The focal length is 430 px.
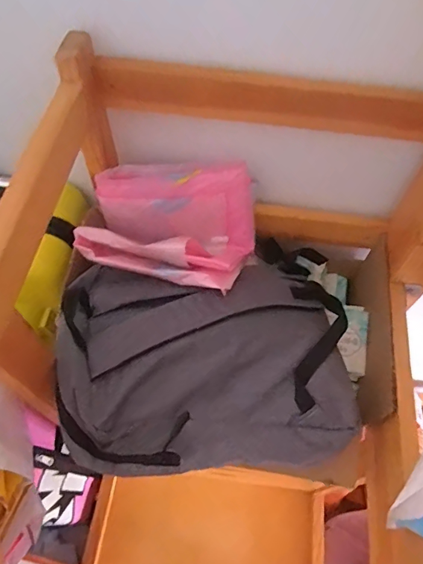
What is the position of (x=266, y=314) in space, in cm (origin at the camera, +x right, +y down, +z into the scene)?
(8.0, 4.7, 62.8)

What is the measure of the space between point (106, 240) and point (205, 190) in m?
0.180

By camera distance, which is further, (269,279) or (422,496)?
(269,279)

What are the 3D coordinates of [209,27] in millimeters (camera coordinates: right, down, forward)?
(-4, -440, 742)

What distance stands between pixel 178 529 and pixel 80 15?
3.647ft

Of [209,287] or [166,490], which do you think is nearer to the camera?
[209,287]

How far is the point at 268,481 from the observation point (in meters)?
1.100

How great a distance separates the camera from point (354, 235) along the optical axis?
2.627 ft

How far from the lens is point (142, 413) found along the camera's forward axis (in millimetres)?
579

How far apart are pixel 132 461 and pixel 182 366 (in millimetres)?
137

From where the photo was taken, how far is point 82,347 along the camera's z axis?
57.0 cm

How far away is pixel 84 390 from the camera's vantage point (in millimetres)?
557

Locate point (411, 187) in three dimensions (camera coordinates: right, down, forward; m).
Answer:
(0.316, -0.150, 0.680)

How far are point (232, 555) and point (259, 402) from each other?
28.47 inches

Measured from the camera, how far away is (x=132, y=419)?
22.62 inches

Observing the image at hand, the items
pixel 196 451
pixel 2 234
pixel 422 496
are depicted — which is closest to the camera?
pixel 2 234

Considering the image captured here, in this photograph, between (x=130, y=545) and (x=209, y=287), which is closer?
(x=209, y=287)

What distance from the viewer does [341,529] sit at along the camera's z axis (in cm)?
110.4

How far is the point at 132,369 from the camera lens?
0.574m

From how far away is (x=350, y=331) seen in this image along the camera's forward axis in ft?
2.524

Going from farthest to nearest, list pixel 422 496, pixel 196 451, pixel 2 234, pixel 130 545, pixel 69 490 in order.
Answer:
pixel 130 545 > pixel 69 490 > pixel 196 451 > pixel 422 496 > pixel 2 234

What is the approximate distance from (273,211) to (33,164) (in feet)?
1.396

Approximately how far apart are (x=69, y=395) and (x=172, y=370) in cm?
13.6
